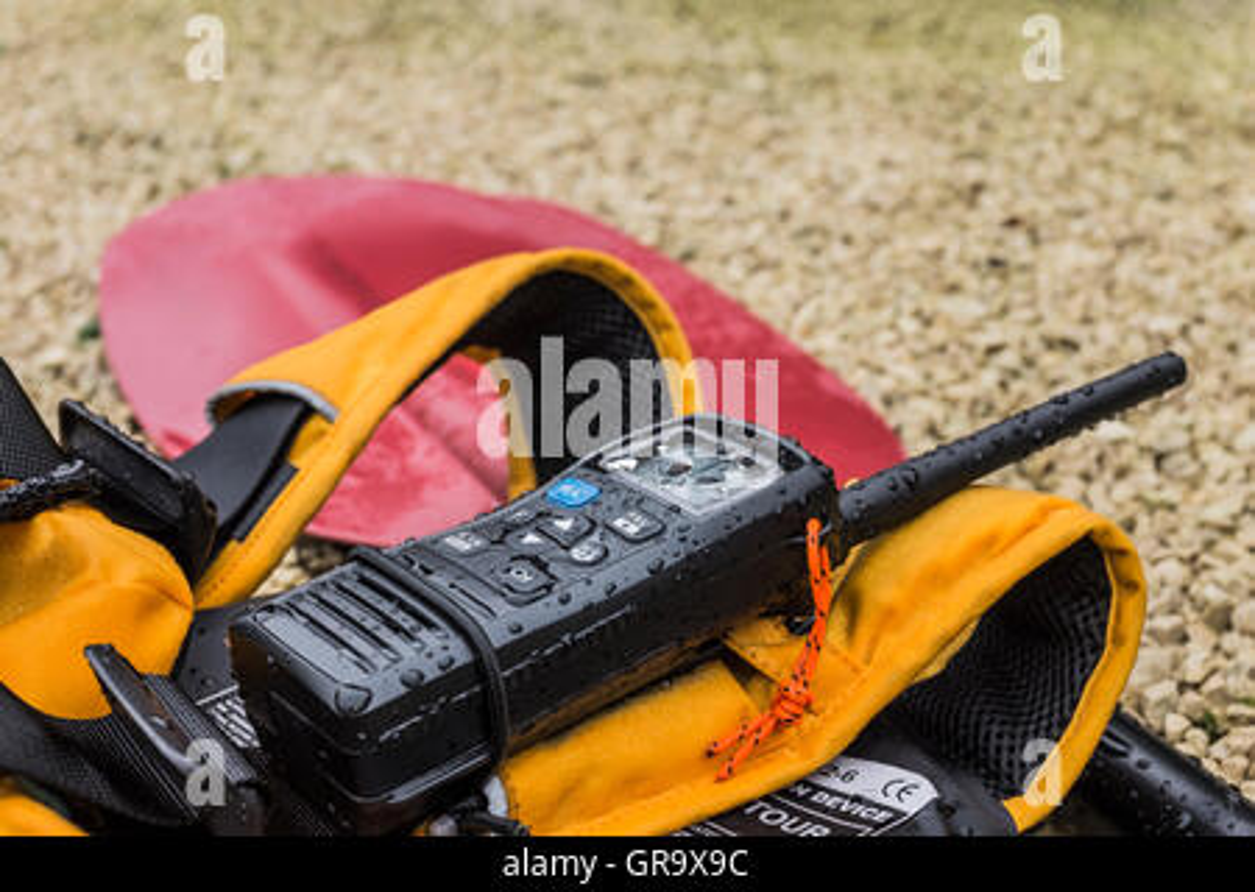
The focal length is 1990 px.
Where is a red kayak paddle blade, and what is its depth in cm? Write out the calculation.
Pixel: (369, 260)
Edges: (101, 288), (888, 427)
Apparent span = sqrt((888 - 101)^2 + (427 - 288)^2) = 799 px
Physical span: about 30.6 cm
Distance from the camera = focal length * physical span / apparent span = 1990 * 30.6 / 799 = 76.2 cm
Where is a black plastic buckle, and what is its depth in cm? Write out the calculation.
Pixel: (182, 745)
Edges: (90, 648), (263, 832)
Apparent span = sqrt((263 - 90)^2 + (832 - 648)^2) = 253 px
Physical span: about 5.2 cm
Distance from the camera = focal length * physical span / apparent span = 1990 * 5.2 / 253 = 40.9 cm
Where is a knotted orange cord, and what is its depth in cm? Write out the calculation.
Pixel: (801, 667)
Edges: (726, 779), (821, 525)
Apparent span = sqrt((821 - 726)^2 + (779 - 525)^2) = 271 px
Physical span: about 6.2 cm
Distance from the camera = focal length * physical span / apparent span = 1990 * 6.2 / 271 = 45.5 cm
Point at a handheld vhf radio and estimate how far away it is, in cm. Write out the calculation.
Pixel: (573, 597)
Edges: (255, 723), (1175, 355)
Apparent span = sqrt((1175 - 255)^2 + (723 - 355)^2) = 991 px
Physical span: about 20.9 cm
Distance from the camera = focal length * physical span / apparent span = 1990 * 20.9 / 991 = 42.0 cm
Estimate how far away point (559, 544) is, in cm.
42.9
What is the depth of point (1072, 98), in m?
1.012
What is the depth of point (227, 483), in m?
0.520
